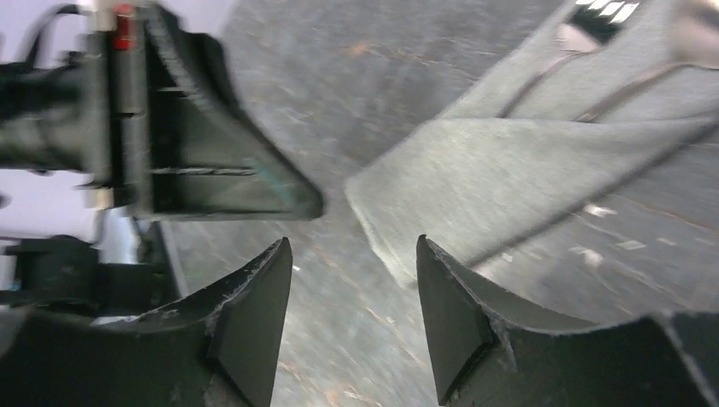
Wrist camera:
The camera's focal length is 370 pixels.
Looking at this frame, how far are the fingertips from the spoon @ 695,25? Report lengths in millimeters. 180
